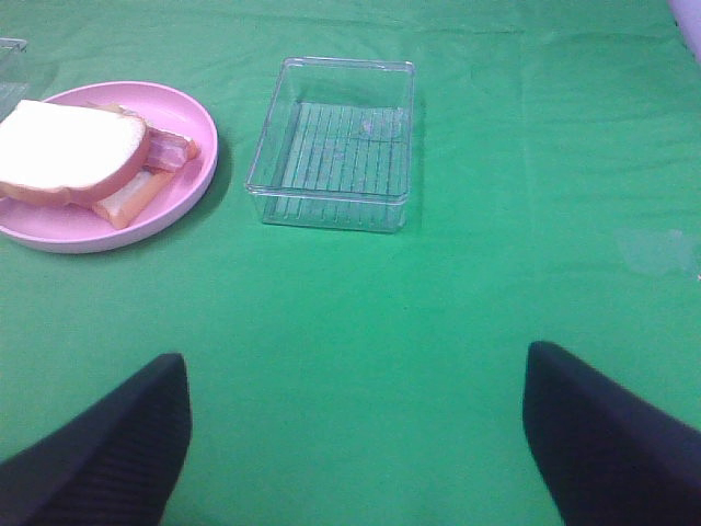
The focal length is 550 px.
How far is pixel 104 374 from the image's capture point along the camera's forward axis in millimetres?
380

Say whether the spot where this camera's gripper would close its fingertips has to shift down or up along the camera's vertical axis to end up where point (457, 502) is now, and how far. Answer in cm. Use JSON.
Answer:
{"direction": "down", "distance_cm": 12.2}

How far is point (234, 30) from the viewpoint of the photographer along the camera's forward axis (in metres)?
0.66

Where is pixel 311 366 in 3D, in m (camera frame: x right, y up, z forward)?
(-0.027, -0.086, 0.383)

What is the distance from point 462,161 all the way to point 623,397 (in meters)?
0.44

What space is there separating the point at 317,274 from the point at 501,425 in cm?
17.3

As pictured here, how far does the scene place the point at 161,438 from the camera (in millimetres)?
102

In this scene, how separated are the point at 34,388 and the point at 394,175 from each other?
328 millimetres

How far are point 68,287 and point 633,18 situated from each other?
0.69m

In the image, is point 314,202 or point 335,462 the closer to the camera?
point 335,462

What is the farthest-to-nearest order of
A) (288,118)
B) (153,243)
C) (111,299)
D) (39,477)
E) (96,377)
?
(288,118) > (153,243) > (111,299) > (96,377) > (39,477)

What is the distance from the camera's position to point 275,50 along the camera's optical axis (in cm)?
63.3

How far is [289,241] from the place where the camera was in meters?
0.46

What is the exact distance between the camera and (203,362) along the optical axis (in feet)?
1.26

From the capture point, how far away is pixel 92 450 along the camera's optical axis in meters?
0.08

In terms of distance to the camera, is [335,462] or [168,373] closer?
[168,373]

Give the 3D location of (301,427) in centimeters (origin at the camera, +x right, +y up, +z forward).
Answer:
(-3.2, -11.9, 35.6)

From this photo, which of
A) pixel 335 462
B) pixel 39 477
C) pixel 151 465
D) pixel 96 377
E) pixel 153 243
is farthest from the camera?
pixel 153 243

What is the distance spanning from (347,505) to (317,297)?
14.9 centimetres

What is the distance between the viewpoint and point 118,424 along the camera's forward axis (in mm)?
87

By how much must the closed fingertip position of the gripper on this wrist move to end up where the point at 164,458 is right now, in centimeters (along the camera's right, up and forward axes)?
(-3.5, -0.9, -1.6)

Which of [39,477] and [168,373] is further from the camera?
[168,373]

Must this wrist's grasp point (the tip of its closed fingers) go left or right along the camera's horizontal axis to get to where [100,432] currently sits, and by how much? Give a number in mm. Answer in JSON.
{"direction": "left", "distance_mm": 38}

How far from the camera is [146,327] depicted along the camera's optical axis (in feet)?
1.32

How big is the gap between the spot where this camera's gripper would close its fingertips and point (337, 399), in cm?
25.8

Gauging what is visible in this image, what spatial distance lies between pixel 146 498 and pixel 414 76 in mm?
507

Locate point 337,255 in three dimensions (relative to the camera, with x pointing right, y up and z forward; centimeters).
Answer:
(-1.0, -1.0, 44.6)
